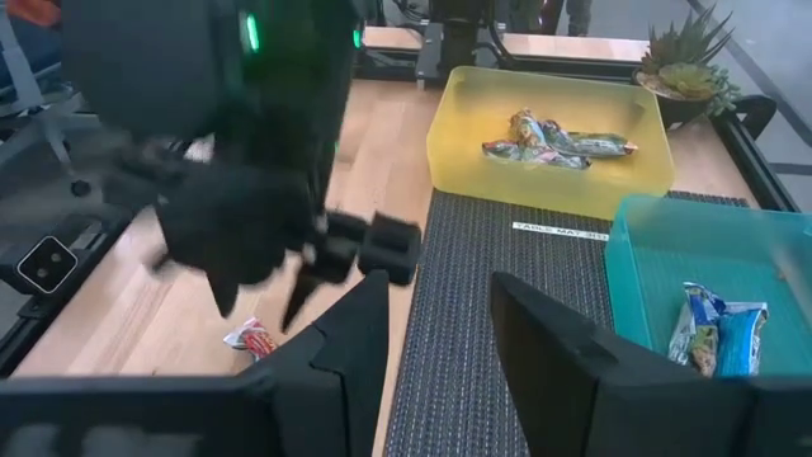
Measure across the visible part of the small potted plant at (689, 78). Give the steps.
Real span ≈ 11.4 cm
Edge pixels: (678, 30), (698, 114)
Span in the image = √((698 − 678)² + (114 − 30)²) = 86 px
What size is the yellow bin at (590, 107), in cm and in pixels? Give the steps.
Real span ≈ 25.6 cm
Edge pixels: (430, 130), (670, 158)
Span in the image = √((670 − 430)² + (158 − 130)²) = 242 px
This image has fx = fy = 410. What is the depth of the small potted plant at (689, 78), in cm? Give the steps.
Distance from the camera = focal length × real span / span in the image = 410 × 11.4 / 86 = 54.3 cm
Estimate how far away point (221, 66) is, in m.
0.147
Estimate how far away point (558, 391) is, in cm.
7.0
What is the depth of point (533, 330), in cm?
7.9
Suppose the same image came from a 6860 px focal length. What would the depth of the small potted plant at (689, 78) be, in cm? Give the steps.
Distance from the camera = focal length × real span / span in the image = 6860 × 11.4 / 86 = 909.3 cm
